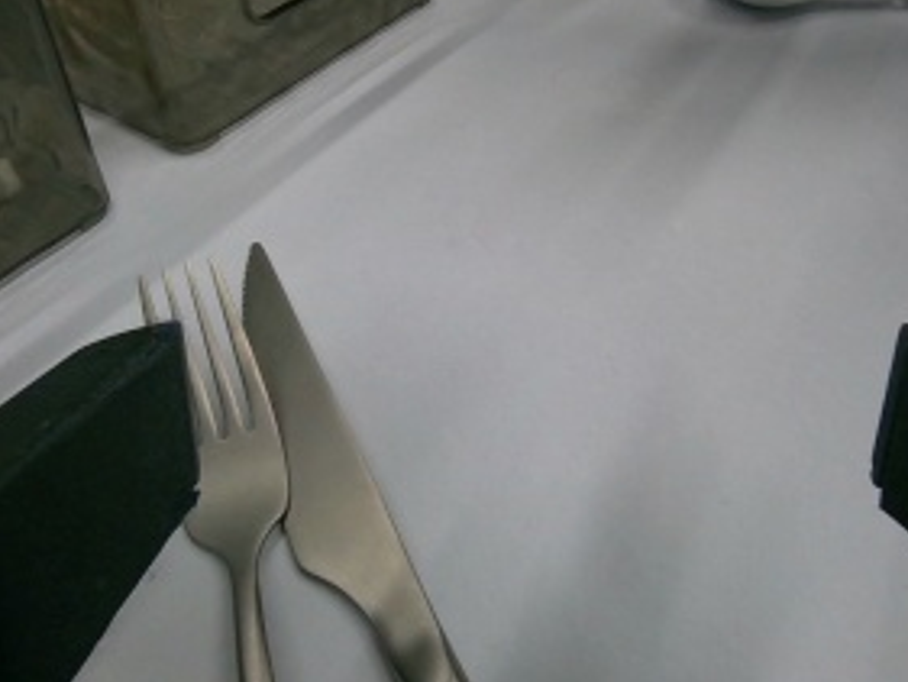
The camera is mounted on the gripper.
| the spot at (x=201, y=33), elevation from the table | 3.7 cm |
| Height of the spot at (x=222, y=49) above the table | 2.9 cm |
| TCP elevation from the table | 5.7 cm |
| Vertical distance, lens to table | 14.4 cm |
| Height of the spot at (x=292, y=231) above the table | 0.0 cm |
